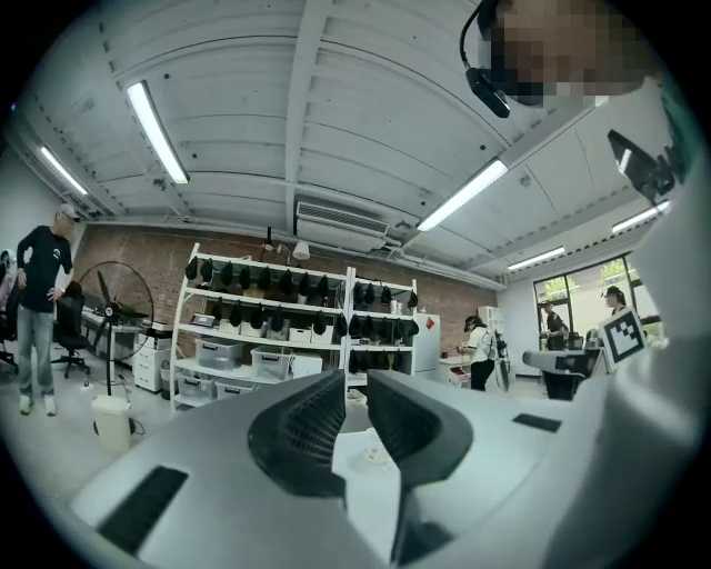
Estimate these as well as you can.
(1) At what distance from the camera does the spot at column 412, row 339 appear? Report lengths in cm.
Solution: 237.5
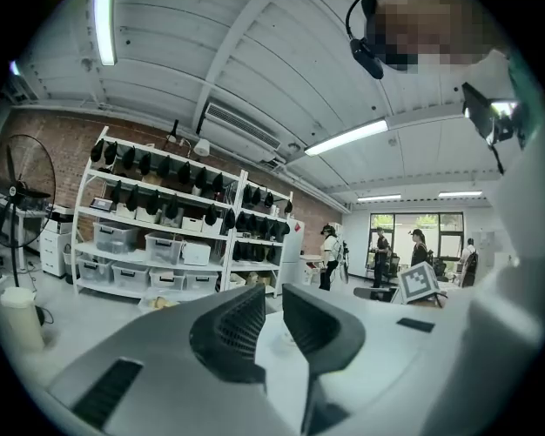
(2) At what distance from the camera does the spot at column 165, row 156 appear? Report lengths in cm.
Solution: 128.5
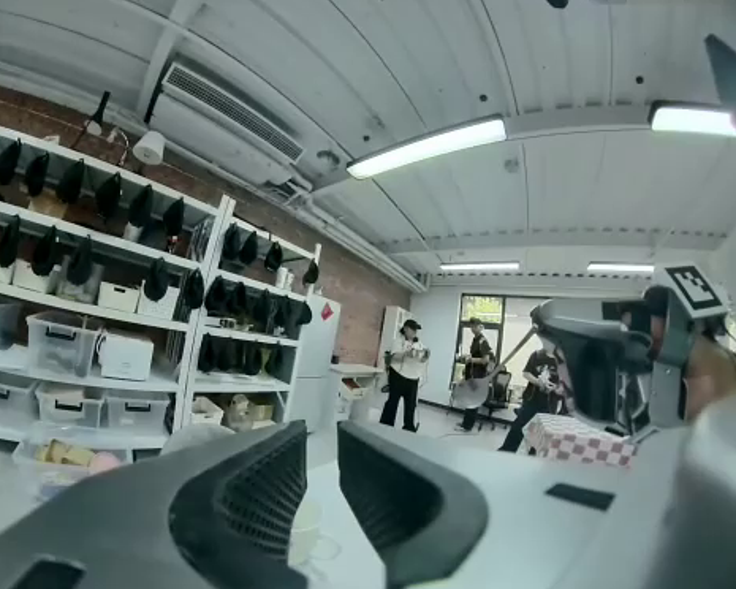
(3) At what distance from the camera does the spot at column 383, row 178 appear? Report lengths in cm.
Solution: 273.4
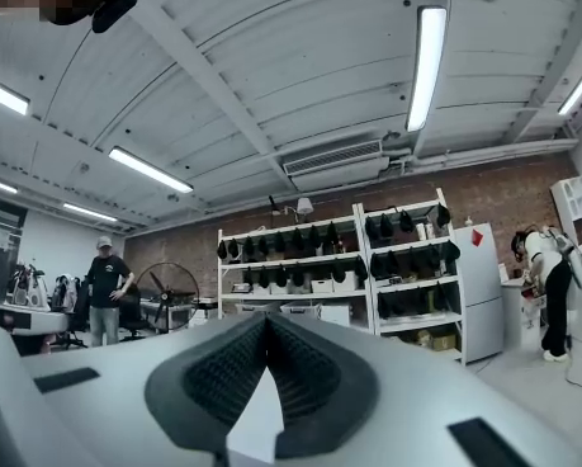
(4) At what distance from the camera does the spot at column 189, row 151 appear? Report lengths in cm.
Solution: 243.5
